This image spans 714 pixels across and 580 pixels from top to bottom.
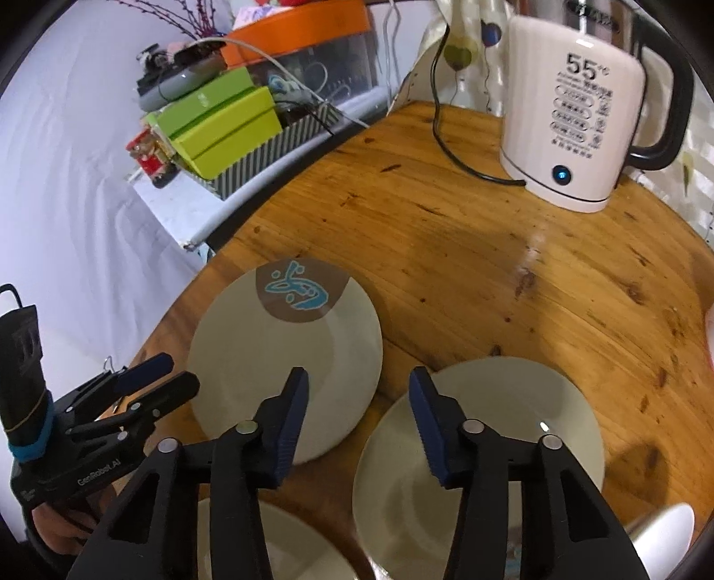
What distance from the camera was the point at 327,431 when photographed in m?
0.144

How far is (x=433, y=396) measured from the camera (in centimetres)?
9.3

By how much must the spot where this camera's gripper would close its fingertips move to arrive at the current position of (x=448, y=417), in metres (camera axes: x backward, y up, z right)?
(0.047, -0.002, 0.029)

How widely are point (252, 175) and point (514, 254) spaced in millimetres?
333

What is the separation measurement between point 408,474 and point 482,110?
0.485 m

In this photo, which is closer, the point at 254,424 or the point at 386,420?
the point at 254,424

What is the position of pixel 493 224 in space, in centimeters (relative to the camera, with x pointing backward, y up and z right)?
(-20.8, 6.8, 11.8)

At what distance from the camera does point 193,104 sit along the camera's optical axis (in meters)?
0.254

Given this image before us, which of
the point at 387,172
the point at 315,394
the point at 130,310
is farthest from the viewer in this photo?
the point at 130,310

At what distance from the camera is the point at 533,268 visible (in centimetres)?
18.0

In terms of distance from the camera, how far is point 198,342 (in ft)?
0.628

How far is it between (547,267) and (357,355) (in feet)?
0.534

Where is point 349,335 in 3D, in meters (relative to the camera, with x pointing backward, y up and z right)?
(-0.171, -0.020, -0.004)

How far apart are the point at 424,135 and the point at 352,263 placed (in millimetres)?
220

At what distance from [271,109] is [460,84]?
0.318 meters

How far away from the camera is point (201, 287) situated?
247 mm

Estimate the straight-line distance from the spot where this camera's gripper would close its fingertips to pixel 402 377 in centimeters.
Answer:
4.8

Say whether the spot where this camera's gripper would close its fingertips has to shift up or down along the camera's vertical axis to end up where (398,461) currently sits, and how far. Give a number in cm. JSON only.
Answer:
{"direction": "down", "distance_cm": 4.9}

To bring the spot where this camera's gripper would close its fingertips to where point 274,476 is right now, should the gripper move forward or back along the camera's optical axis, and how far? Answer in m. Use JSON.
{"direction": "back", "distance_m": 0.068}

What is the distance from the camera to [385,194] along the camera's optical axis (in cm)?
25.0

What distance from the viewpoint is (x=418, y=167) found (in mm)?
264

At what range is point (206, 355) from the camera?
188 millimetres

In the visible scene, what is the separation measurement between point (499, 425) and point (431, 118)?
39.4 centimetres

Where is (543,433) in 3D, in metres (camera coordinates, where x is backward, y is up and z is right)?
(-0.117, -0.074, 0.106)

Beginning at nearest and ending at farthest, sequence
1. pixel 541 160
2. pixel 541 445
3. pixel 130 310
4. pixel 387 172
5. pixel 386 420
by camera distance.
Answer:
pixel 541 445, pixel 386 420, pixel 541 160, pixel 387 172, pixel 130 310

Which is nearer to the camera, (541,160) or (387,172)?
(541,160)

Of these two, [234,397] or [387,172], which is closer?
[234,397]
